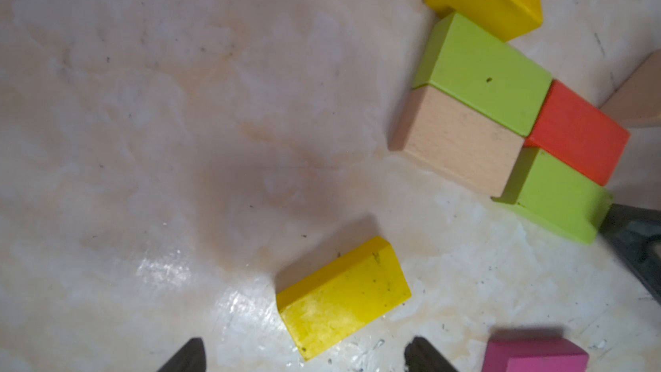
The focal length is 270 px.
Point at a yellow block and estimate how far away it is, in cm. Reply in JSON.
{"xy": [341, 297], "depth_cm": 12.6}
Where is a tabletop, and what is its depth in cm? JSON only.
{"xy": [84, 130], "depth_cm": 10.9}
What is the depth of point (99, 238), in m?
0.12
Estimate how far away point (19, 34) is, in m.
0.10
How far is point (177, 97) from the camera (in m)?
0.11
